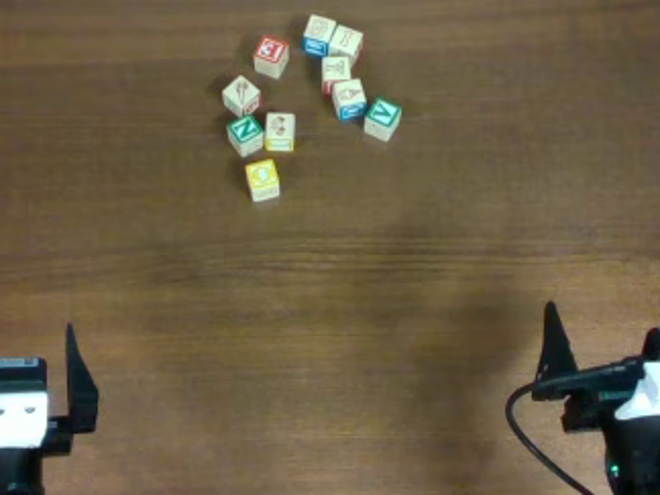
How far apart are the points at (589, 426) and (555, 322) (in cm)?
8.7
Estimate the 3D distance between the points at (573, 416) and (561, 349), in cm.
5.3
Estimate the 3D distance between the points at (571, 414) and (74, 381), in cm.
39.0
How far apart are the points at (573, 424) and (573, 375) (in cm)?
5.1
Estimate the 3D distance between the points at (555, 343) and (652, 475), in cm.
11.8
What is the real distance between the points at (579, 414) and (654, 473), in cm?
6.6
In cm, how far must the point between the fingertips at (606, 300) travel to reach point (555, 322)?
5.9
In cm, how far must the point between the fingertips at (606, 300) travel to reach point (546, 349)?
6.6
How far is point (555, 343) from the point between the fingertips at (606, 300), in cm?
7.6
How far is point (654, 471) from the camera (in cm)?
67.9
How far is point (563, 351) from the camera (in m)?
0.72
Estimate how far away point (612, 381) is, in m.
0.70
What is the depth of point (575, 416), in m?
0.72
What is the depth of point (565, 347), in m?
0.73
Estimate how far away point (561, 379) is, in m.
0.70
